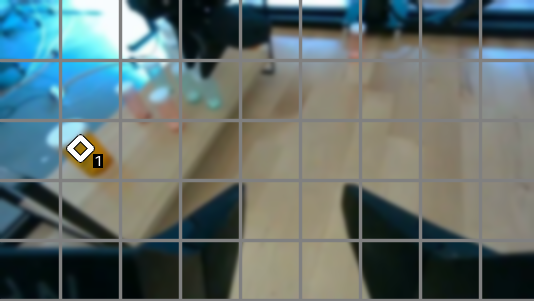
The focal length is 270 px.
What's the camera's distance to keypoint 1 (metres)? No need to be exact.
approximately 0.33m
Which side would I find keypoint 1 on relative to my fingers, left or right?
left
